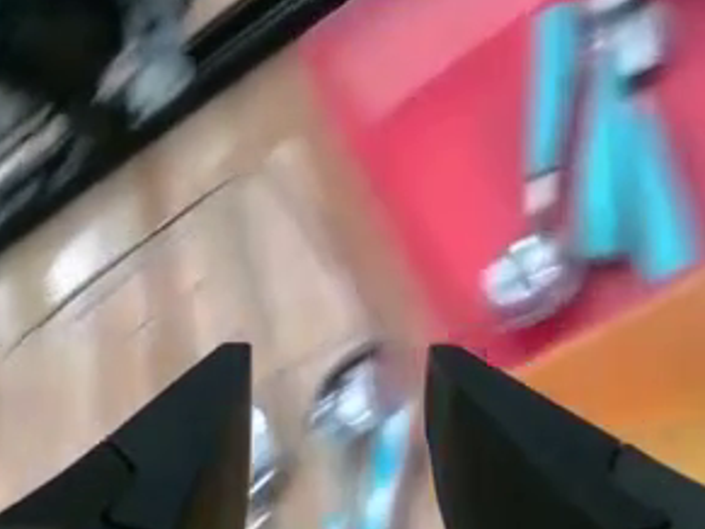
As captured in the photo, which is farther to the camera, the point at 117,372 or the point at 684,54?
the point at 117,372

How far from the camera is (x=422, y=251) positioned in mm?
402

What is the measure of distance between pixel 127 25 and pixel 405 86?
32.6 centimetres

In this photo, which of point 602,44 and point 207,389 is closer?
point 207,389

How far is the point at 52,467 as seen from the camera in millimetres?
461

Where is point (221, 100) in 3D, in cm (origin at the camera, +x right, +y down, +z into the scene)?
(-10.4, -12.8, 60.3)

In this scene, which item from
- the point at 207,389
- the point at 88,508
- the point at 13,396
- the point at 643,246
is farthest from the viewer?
the point at 13,396

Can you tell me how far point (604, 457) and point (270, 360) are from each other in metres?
0.348

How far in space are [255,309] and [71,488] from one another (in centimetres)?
38.3

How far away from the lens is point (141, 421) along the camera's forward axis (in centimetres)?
7.8

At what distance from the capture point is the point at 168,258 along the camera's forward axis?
519 mm

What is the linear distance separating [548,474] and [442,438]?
28 mm

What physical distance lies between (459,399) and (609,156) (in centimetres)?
29.4

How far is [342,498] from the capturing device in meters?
0.336

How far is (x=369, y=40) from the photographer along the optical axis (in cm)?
43.6

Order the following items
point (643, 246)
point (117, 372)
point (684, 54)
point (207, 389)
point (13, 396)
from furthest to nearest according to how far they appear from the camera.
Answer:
point (13, 396)
point (117, 372)
point (684, 54)
point (643, 246)
point (207, 389)

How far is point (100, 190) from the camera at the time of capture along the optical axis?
24.69 inches

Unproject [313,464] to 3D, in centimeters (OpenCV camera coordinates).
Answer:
(-1.9, 9.1, 35.8)

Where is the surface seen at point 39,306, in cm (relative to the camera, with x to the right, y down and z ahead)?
(-23.9, 3.3, 57.5)

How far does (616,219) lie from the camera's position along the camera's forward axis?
340 mm

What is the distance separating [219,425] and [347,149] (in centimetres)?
41.5

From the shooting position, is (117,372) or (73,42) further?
(73,42)

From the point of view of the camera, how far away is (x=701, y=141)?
0.355 m
